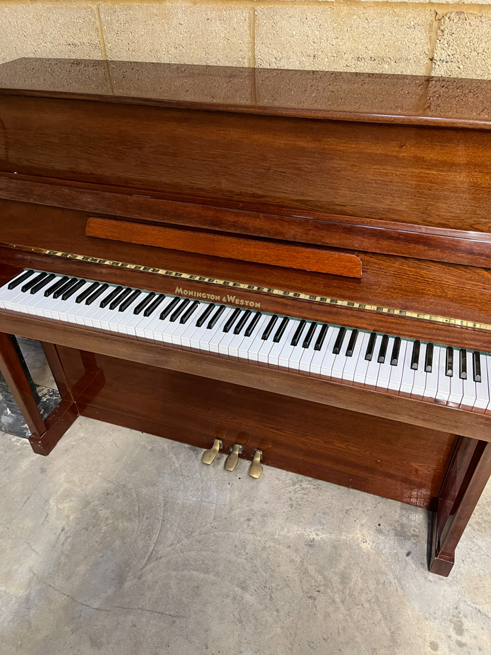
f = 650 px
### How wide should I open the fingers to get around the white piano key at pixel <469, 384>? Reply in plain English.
I'd estimate 0.03m.

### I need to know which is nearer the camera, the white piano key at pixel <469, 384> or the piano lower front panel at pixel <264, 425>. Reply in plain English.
The white piano key, I think.

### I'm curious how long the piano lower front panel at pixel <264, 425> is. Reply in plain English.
About 1.12m.

